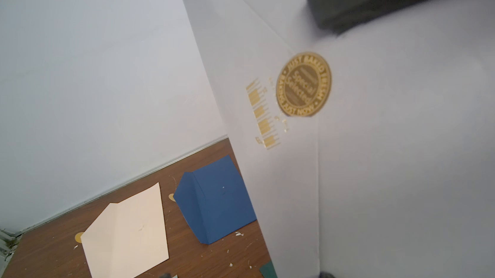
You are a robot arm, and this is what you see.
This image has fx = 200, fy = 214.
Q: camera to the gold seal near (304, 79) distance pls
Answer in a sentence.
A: The estimated depth of the gold seal near (304, 79) from the camera is 82 millimetres.
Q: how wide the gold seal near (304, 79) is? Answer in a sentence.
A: From the image, the width of the gold seal near (304, 79) is estimated at 23 millimetres.
